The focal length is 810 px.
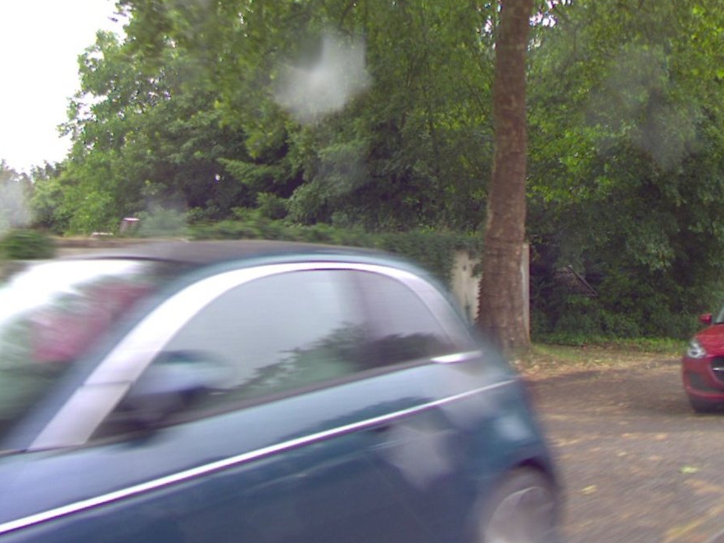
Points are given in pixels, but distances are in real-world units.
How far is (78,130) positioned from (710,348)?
3156 centimetres

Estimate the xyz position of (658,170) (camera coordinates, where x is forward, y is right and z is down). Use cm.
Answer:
(1924, 661, -220)

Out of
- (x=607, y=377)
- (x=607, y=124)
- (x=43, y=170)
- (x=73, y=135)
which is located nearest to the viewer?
(x=607, y=377)

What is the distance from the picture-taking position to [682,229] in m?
23.0

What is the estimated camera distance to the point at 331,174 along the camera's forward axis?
26664mm

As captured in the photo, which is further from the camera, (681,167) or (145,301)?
(681,167)

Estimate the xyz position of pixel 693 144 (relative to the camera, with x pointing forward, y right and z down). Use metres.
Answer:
(23.04, 8.83, -3.32)

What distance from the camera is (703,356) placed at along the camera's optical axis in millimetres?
9122

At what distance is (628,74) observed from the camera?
2051cm

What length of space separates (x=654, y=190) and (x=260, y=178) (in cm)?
1237

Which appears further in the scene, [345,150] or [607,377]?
[345,150]

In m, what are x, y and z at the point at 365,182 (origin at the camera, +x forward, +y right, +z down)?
(26.65, 0.03, -2.81)

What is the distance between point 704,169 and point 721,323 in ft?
38.1

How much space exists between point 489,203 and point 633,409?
5.59 metres

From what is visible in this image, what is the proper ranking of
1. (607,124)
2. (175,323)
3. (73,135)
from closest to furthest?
1. (175,323)
2. (607,124)
3. (73,135)

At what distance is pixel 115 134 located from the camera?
35512 millimetres

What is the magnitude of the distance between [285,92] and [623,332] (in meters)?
10.2

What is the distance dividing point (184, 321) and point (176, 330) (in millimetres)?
88

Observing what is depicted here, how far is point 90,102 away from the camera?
33632mm

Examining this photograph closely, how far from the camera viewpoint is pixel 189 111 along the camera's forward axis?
31.5 m

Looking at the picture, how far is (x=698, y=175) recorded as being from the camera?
20.3 metres

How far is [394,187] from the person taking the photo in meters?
27.5

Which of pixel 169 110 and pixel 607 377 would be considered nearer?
pixel 607 377
